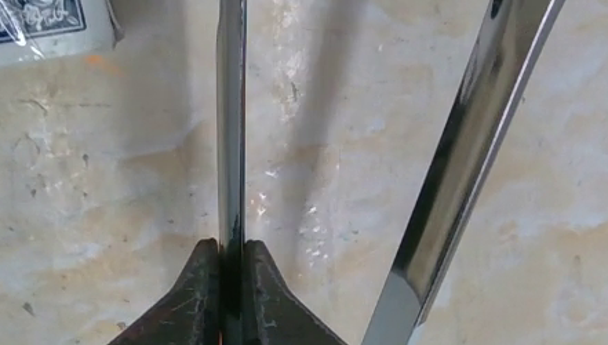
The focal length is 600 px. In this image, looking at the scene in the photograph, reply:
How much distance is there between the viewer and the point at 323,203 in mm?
186

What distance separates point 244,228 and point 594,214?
0.400 feet

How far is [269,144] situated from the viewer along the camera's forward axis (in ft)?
0.573

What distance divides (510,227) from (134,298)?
126 mm

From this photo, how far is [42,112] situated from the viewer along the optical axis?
6.11 inches

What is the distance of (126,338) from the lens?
8.4 centimetres

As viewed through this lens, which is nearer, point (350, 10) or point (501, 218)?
point (350, 10)

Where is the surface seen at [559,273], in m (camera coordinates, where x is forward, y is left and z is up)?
(0.219, -0.090, -0.036)

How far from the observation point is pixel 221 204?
0.577 feet

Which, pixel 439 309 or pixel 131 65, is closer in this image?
pixel 131 65

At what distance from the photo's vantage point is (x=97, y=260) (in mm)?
175

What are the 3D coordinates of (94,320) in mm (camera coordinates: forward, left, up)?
(183, 66, -47)

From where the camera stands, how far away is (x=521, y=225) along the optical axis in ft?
0.680

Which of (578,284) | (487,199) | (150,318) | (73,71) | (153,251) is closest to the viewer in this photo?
(150,318)

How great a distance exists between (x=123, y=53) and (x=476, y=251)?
132mm

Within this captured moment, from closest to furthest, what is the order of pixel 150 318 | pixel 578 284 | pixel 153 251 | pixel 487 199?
pixel 150 318, pixel 153 251, pixel 487 199, pixel 578 284

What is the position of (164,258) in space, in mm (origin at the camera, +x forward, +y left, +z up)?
(180, 43, -26)

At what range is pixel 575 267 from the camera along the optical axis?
0.220 metres

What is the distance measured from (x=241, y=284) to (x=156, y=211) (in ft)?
0.236

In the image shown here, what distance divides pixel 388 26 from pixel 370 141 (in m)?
0.034

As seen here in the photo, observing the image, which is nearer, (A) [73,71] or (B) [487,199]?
(A) [73,71]

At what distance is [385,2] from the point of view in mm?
167

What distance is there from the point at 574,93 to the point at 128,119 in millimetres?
136
